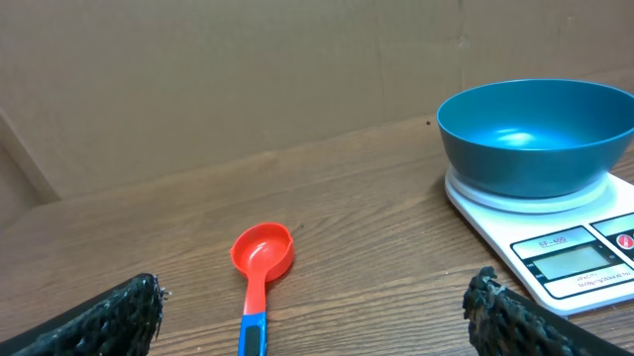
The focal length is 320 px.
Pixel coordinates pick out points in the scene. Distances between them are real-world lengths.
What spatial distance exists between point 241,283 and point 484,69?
0.559 meters

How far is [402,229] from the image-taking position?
1.158 ft

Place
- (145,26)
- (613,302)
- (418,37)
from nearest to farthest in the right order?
(613,302), (145,26), (418,37)

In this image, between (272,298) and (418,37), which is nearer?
(272,298)

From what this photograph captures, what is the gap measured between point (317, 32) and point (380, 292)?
0.427m

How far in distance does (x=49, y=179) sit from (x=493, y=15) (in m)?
0.865

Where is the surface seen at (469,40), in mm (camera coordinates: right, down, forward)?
(265, -245, 563)

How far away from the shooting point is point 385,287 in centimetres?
29.4

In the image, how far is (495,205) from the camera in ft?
1.009

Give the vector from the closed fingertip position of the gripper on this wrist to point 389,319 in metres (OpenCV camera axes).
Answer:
(0.060, 0.083, 0.170)

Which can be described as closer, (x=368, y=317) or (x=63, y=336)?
(x=63, y=336)

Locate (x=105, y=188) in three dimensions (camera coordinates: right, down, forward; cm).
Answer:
(-41.9, 1.8, 62.7)

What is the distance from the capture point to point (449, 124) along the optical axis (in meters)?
0.365

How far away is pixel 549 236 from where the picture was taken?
0.276m

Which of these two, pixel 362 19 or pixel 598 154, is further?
pixel 362 19

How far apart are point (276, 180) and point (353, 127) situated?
19.7 centimetres

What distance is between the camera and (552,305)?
0.231 meters

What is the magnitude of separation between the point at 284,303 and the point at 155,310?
0.735ft

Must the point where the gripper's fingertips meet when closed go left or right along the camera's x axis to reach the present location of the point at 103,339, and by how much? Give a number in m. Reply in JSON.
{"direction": "left", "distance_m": 0.048}

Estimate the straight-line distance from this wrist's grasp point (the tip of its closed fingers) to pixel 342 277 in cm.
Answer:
23.0

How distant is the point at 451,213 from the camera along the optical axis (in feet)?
1.181

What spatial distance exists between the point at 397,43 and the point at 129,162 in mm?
539

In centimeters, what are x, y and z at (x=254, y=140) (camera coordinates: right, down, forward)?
(-12.2, -7.2, 61.1)

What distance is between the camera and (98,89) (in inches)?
21.25

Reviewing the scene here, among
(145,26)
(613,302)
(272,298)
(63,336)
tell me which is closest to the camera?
(63,336)

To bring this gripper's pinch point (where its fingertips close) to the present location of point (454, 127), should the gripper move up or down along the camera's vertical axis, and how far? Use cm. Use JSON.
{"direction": "up", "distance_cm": 9.4}

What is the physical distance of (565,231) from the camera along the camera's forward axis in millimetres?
276
